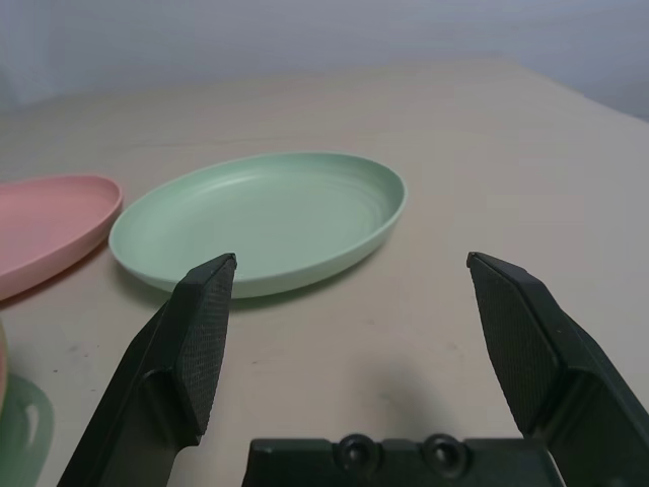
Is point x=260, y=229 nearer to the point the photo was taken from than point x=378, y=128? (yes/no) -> yes
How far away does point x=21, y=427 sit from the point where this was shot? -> 16.0cm
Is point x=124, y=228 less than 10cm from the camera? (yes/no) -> no
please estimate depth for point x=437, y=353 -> 17.8cm
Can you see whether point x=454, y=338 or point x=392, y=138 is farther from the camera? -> point x=392, y=138
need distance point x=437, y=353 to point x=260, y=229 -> 14.7cm
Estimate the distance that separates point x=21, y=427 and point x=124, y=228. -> 12.4cm
